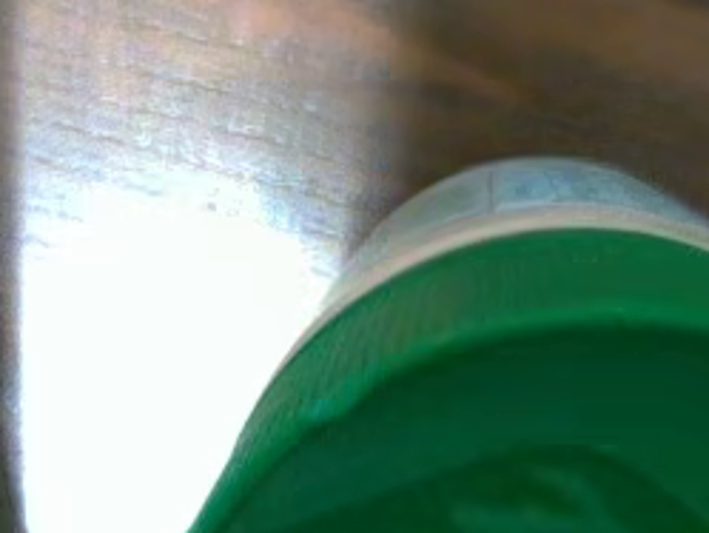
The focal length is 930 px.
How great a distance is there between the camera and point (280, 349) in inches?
5.85

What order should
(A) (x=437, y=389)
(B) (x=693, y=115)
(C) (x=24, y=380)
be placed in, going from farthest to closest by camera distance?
(C) (x=24, y=380), (B) (x=693, y=115), (A) (x=437, y=389)

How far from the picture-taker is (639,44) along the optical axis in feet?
0.430

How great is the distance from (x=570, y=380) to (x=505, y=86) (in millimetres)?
83

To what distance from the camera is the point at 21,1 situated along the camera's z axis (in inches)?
5.61

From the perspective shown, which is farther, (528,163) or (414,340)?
(528,163)

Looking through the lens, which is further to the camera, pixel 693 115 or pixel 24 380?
pixel 24 380

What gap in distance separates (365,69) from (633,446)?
0.291 ft

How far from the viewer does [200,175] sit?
144 millimetres

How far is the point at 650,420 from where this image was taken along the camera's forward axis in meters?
0.060

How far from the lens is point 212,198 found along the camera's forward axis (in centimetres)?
14.5

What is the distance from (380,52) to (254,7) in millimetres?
18

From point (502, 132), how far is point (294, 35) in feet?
0.106

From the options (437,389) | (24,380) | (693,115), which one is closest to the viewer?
(437,389)

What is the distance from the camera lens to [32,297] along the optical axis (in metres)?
0.152

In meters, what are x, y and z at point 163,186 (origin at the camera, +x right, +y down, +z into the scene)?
(-0.027, -0.011, 0.146)

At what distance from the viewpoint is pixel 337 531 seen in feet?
0.207

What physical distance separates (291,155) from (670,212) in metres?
0.056

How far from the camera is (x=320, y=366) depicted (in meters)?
0.069

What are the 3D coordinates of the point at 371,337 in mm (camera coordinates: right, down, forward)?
(1, 5, 67)

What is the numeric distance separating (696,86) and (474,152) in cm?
3.4

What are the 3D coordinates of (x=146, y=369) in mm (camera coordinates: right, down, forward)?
(-31, 16, 152)

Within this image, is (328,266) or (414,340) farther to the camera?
(328,266)
